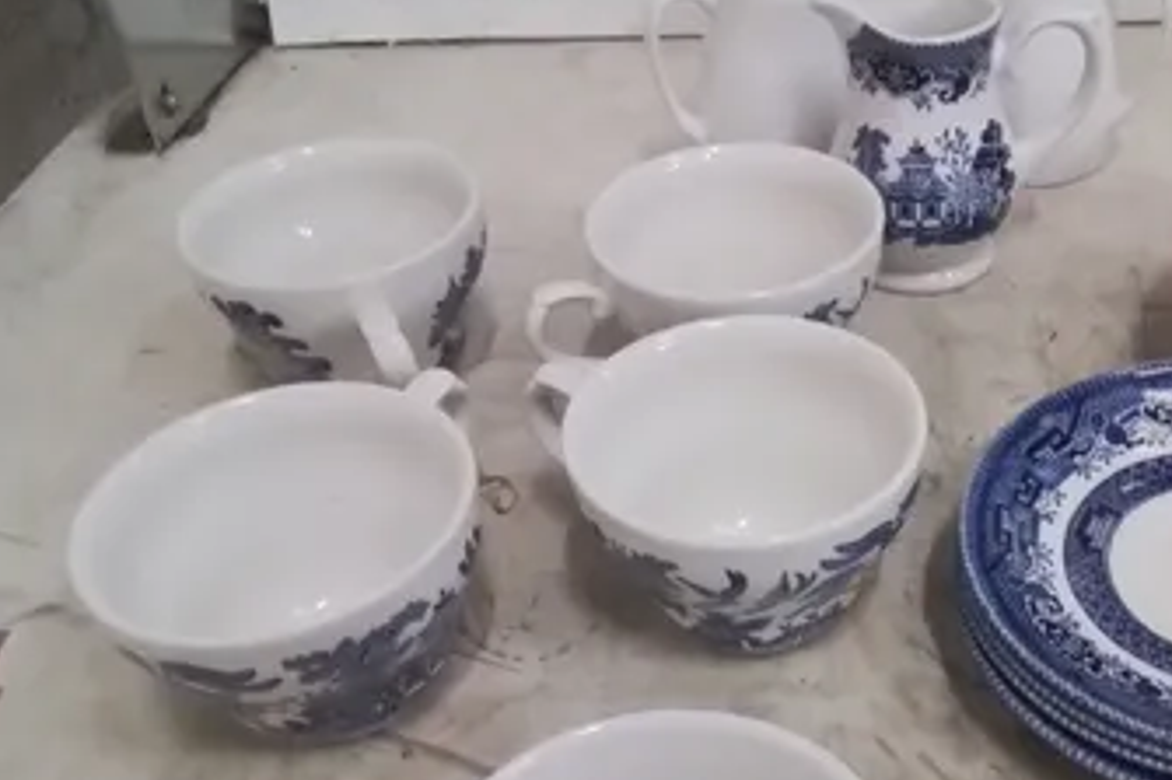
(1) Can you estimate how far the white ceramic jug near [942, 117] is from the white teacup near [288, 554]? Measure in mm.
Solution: approximately 242 millimetres
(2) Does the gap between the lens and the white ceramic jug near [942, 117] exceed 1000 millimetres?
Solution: no
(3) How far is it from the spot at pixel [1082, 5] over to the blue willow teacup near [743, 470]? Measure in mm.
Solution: approximately 219 millimetres
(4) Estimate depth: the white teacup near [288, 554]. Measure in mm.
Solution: approximately 592 millimetres
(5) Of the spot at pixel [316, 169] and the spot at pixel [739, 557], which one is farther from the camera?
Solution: the spot at pixel [316, 169]
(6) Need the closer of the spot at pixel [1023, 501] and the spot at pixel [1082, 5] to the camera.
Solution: the spot at pixel [1023, 501]
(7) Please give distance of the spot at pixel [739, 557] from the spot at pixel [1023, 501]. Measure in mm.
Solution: approximately 94 millimetres
